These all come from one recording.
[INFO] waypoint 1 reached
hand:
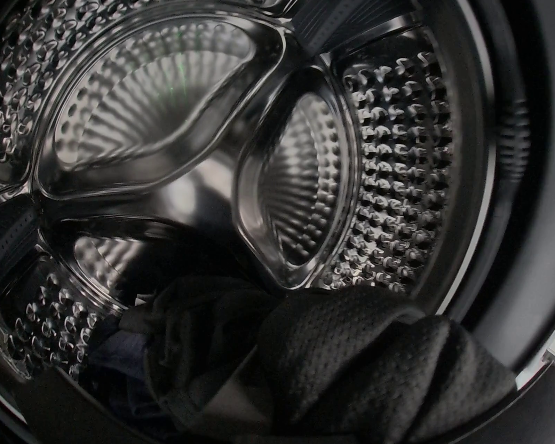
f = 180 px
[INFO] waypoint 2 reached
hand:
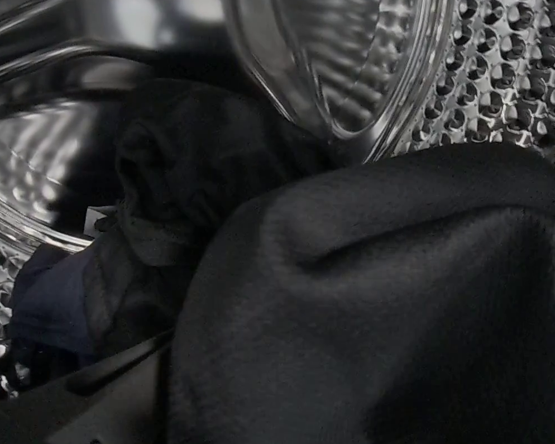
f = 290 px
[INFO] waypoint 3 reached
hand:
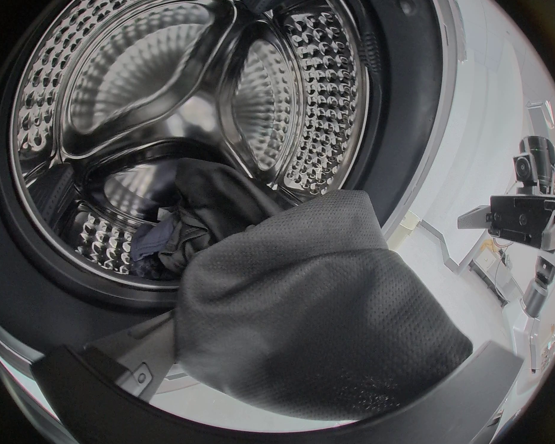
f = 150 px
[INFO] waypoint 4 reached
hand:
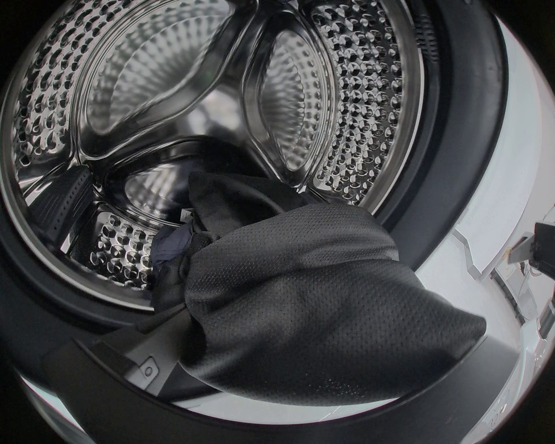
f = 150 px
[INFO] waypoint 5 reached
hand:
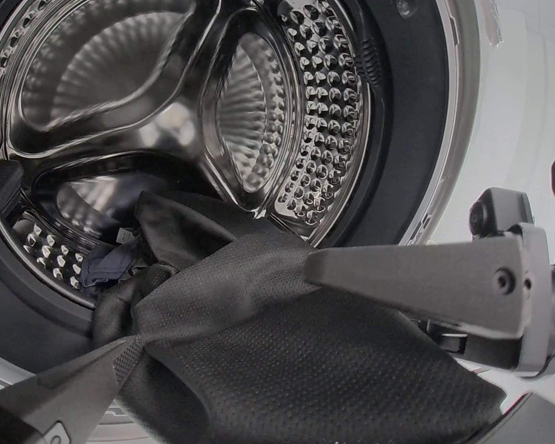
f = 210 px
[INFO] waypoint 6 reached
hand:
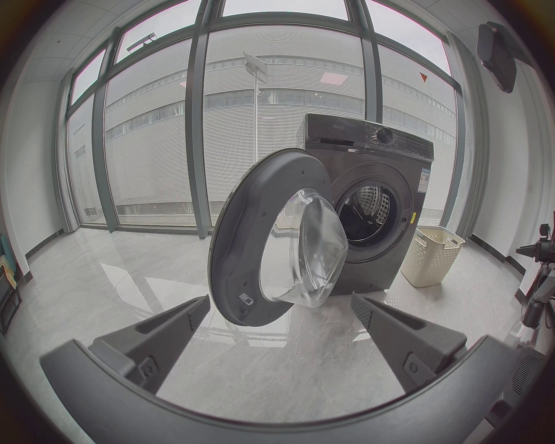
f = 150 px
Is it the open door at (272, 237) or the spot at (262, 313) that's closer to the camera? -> open door at (272, 237)
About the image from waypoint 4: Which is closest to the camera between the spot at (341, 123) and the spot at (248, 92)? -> spot at (248, 92)
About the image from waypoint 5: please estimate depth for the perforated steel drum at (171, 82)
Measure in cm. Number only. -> 22.3
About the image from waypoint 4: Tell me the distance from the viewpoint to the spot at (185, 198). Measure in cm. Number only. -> 26.1
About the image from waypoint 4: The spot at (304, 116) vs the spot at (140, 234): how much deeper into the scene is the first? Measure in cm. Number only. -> 8.1
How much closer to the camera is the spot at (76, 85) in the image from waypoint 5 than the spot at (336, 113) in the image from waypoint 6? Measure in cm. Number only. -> 85.3
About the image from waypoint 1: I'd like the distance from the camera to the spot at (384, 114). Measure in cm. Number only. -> 20.0
